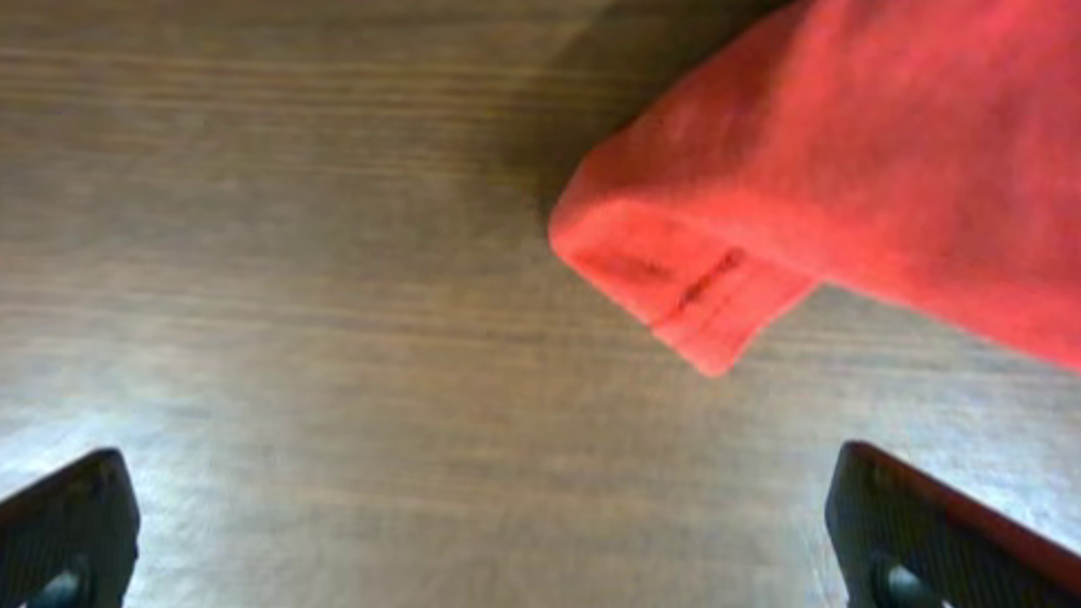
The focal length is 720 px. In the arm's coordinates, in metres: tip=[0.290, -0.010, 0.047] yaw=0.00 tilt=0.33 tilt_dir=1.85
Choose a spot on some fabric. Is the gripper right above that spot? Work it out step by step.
Fabric: pixel (920, 149)
Going straight down, the gripper lands at: (510, 354)
Error right in the picture ~ 0.071 m
Error up in the picture ~ 0.045 m
Picture right, in the arm's axes = (cos(yaw), sin(yaw)) = (cos(0.00), sin(0.00)) = (1.000, 0.000)
Picture up, in the arm's axes = (-sin(yaw), cos(yaw)) = (0.000, 1.000)
Move = error right * picture right + error up * picture up = 0.071 * (1.000, 0.000) + 0.045 * (0.000, 1.000) = (0.071, 0.045) m
Goal = tip + move = (0.290, -0.010) + (0.071, 0.045) = (0.361, 0.035) m
Distance to move = sqrt(0.071**2 + 0.045**2) = 0.084 m
Lined up (within 0.02 m)? 0.084 >= 0.02, so no
